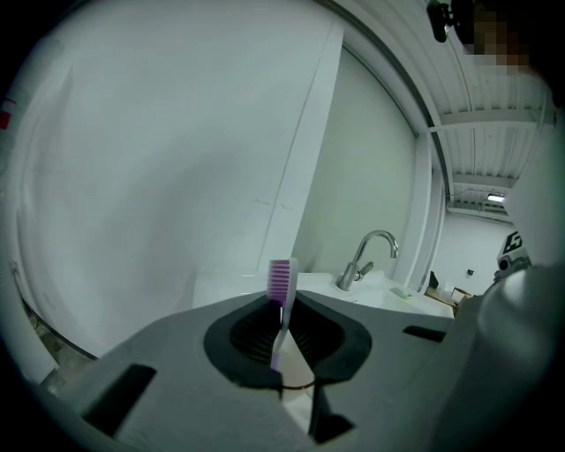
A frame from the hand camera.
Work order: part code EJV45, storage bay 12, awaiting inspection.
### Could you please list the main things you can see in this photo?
I can see a toothbrush, a grey gripper, a curved tap by a white basin, and pale wall panels.

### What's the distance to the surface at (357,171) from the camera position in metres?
0.672 m.

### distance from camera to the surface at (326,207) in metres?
0.616 m.

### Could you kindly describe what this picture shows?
It shows a wide-angle view over a grey gripper with a toothbrush upright in front of it, with a tap and white basin behind and a ribbed white ceiling to the right.

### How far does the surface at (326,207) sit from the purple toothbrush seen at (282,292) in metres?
0.586 m.

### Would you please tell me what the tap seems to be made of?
Shiny metal

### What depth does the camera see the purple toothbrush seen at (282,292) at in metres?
0.083 m.

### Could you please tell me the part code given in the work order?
The part code in the work order is EJV45.

